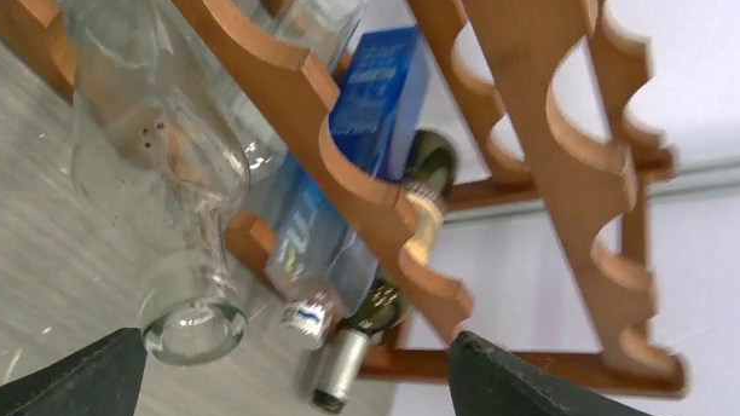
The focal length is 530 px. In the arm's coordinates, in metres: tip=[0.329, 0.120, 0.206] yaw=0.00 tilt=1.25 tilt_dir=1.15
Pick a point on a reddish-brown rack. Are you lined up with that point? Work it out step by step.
Reddish-brown rack: pixel (531, 15)
Going straight down, the gripper lands at: (9, 350)
Error right in the picture ~ 0.060 m
Error up in the picture ~ 0.111 m
Picture right, in the arm's axes = (cos(yaw), sin(yaw)) = (cos(0.00), sin(0.00)) = (1.000, 0.000)
Picture up, in the arm's axes = (-sin(yaw), cos(yaw)) = (0.000, 1.000)
Move = error right * picture right + error up * picture up = 0.060 * (1.000, 0.000) + 0.111 * (0.000, 1.000) = (0.060, 0.111) m
Target = tip + move = (0.329, 0.120) + (0.060, 0.111) = (0.389, 0.231) m
Length of the move = sqrt(0.060**2 + 0.111**2) = 0.126 m
Lined up (within 0.02 m)? 0.126 >= 0.02, so no
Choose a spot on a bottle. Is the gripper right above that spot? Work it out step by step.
Bottle: pixel (431, 172)
Going straight down, the gripper lands at: (9, 350)
Error right in the picture ~ 0.339 m
Error up in the picture ~ 0.176 m
Picture right, in the arm's axes = (cos(yaw), sin(yaw)) = (cos(0.00), sin(0.00)) = (1.000, 0.000)
Picture up, in the arm's axes = (-sin(yaw), cos(yaw)) = (0.000, 1.000)
Move = error right * picture right + error up * picture up = 0.339 * (1.000, 0.000) + 0.176 * (0.000, 1.000) = (0.339, 0.176) m
Target = tip + move = (0.329, 0.120) + (0.339, 0.176) = (0.668, 0.296) m
Length of the move = sqrt(0.339**2 + 0.176**2) = 0.382 m
Lined up (within 0.02 m)? 0.382 >= 0.02, so no
